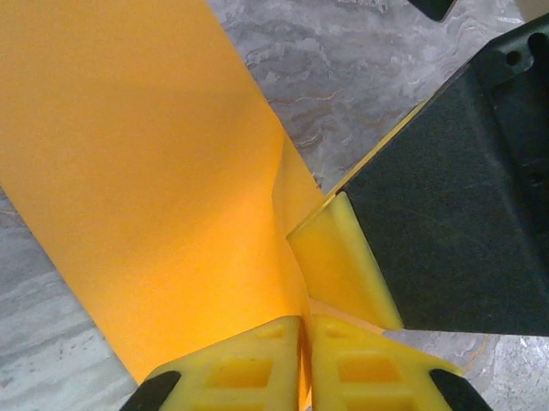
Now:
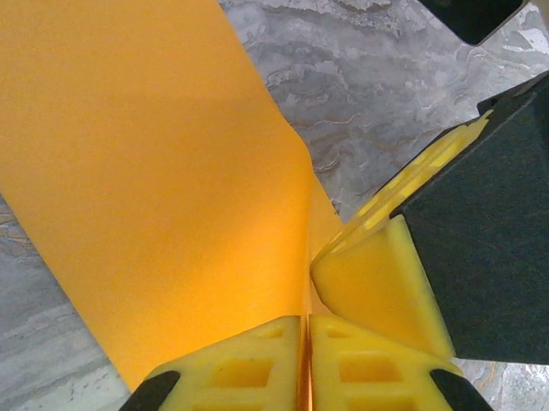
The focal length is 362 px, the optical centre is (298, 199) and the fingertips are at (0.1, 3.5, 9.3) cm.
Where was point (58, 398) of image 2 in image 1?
[48, 357]
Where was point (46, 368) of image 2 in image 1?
[36, 329]
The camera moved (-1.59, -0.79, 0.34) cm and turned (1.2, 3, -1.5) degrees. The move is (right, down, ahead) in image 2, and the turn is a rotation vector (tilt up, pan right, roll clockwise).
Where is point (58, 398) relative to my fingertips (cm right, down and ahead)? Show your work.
Same point in image 1: (48, 357)
Lens distortion: small
Without the rotation = (48, 357) rotated by (-1.2, -3, 1.5) degrees = (12, 365)
Disparity in x = 12 − 58 = -46 px
Pixels from centre = 12 − 298 = -286 px
Depth = (focal length × move right − pixels from centre × move ahead) ÷ disparity = (362 × (-1.59) − (-286) × 0.34) ÷ (-46) = (-575.58 − (-97.24)) ÷ (-46) = -478.34 ÷ (-46) = 10.4 cm
Right of the camera = (x − centre x) × depth ÷ focal length = (58 − 298) × 10.4 ÷ 362 = -6.9 cm
Down from the camera = (y − centre y) × depth ÷ focal length = (398 − 199) × 10.4 ÷ 362 = 5.7 cm
Offset = (right, down, depth) − fingertips = (-6.9, 5.7, 10.4) − (0.1, 3.5, 9.3) = (-7.0, 2.2, 1.1) cm
Between the fingers? no
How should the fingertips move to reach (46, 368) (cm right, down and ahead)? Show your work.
Same point in image 1: (36, 329)
Lens distortion: small
Without the rotation = (36, 329) rotated by (-1.2, -3, 1.5) degrees = (0, 336)
Disparity in x = 0 − 46 = -46 px
Pixels from centre = 0 − 298 = -298 px
Depth = (focal length × move right − pixels from centre × move ahead) ÷ disparity = (362 × (-1.59) − (-298) × 0.34) ÷ (-46) = (-575.58 − (-101.32)) ÷ (-46) = -474.26 ÷ (-46) = 10.3 cm
Right of the camera ≈ -7.3 cm
Down from the camera ≈ 4.9 cm
Offset = (right, down, depth) − fingertips = (-7.3, 4.9, 10.3) − (0.1, 3.5, 9.3) = (-7.4, 1.4, 1.0) cm
Between the fingers? no
